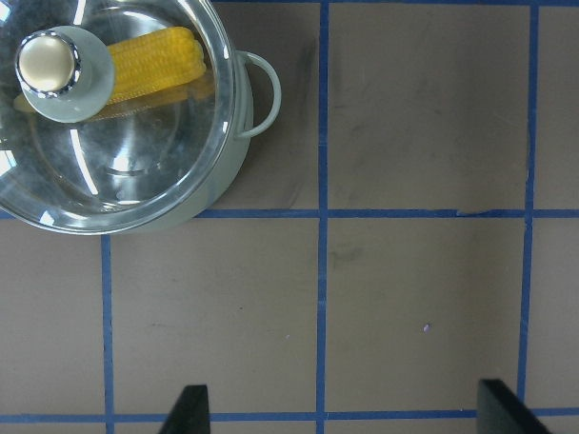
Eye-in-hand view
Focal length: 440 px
Is the fingertip distance to the lid @ column 124, row 162 shorter than 70 cm? True or false?
True.
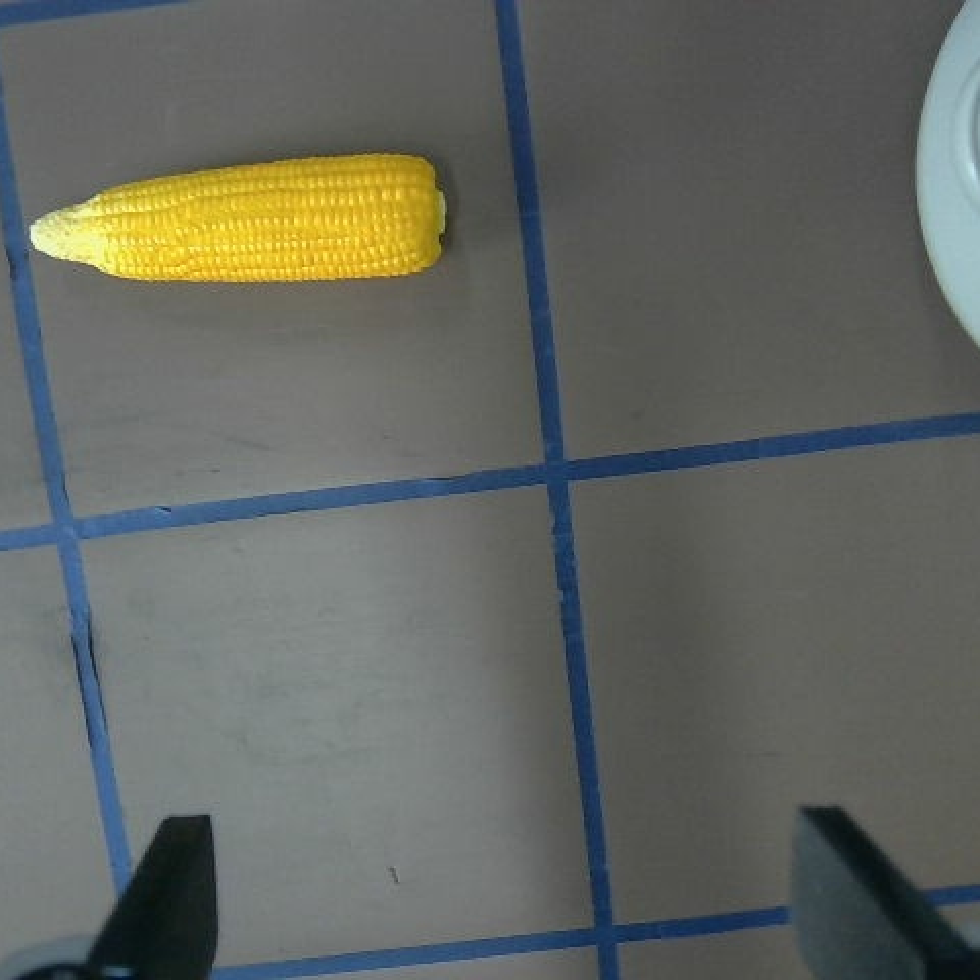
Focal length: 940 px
Is the fingertip distance to the corn shorter than 20 cm? True or false?
False.
